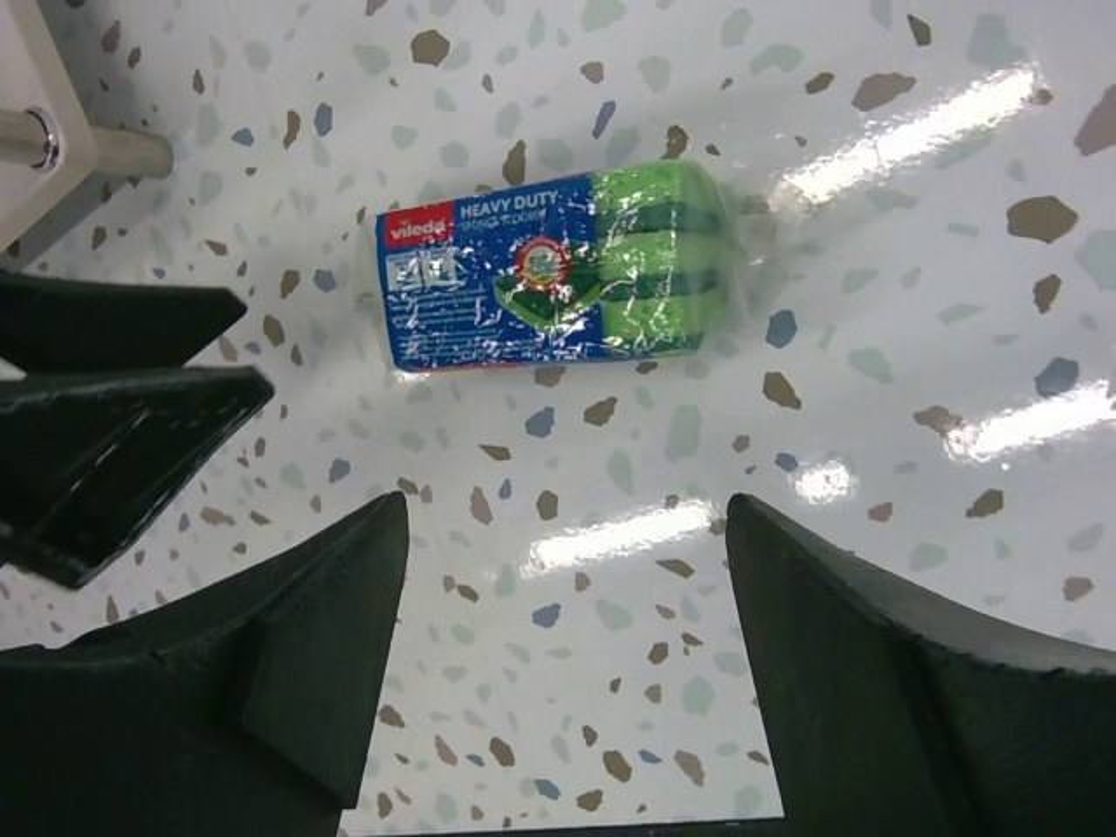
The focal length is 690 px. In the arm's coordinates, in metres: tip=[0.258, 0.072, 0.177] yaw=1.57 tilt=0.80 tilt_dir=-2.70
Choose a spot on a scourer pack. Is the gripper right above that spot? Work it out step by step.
Scourer pack: pixel (583, 265)
Where the gripper would land: (726, 410)
Gap right in the image ~ -0.035 m
Gap up in the image ~ 0.058 m
Image right, in the arm's axes = (cos(yaw), sin(yaw)) = (cos(1.57), sin(1.57)) = (0.001, 1.000)
Image up, in the arm's axes = (-sin(yaw), cos(yaw)) = (-1.000, 0.001)
Move = gap right * image right + gap up * image up = -0.035 * (0.001, 1.000) + 0.058 * (-1.000, 0.001) = (-0.058, -0.035) m
Target = tip + move = (0.258, 0.072) + (-0.058, -0.035) = (0.200, 0.037) m
Length of the move = sqrt((-0.058)**2 + (-0.035)**2) = 0.068 m
Lined up (within 0.02 m)? 0.068 >= 0.02, so no
